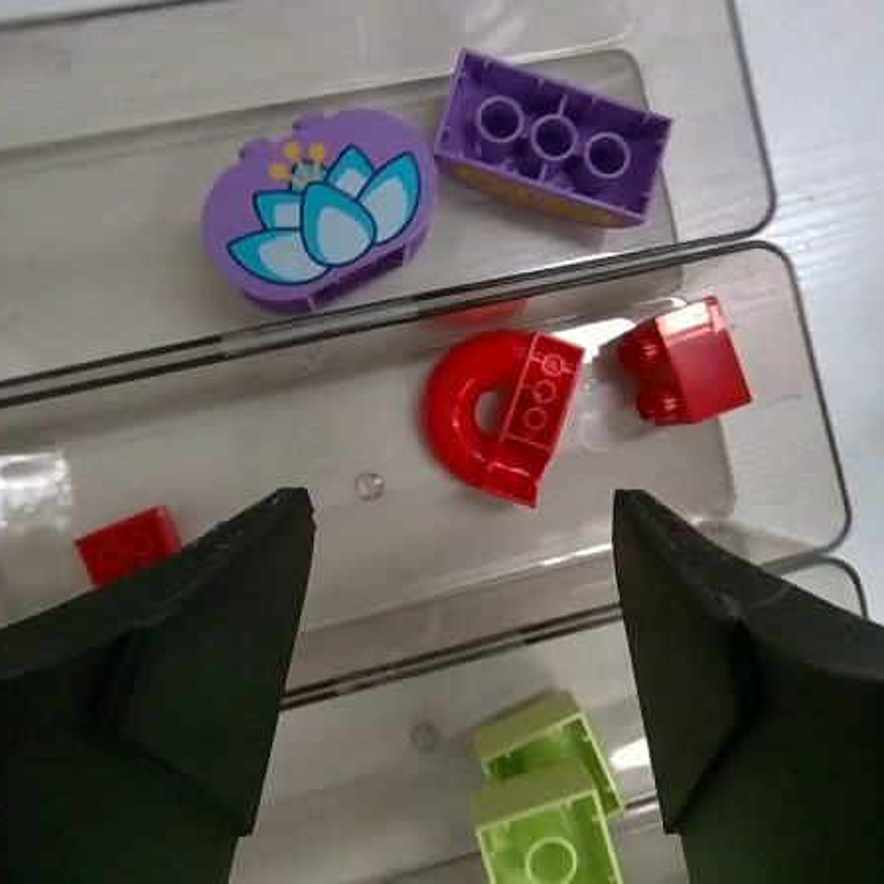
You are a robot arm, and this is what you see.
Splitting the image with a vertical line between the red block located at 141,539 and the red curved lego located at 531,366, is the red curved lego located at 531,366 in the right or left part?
right
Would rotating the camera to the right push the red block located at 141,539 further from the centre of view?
yes
